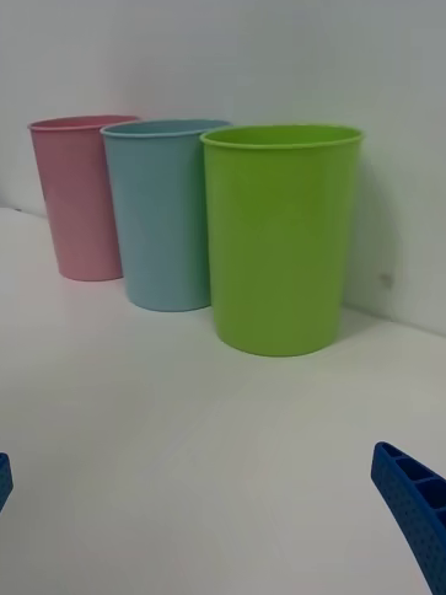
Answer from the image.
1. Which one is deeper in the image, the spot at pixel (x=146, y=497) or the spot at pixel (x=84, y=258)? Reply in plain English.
That's the spot at pixel (x=84, y=258).
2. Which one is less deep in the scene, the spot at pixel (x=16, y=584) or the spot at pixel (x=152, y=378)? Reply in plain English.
Closer: the spot at pixel (x=16, y=584)
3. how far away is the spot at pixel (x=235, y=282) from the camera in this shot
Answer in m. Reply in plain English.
I'd estimate 0.518 m.
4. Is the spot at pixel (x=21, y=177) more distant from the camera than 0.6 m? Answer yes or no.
yes
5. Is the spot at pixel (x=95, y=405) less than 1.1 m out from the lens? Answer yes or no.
yes
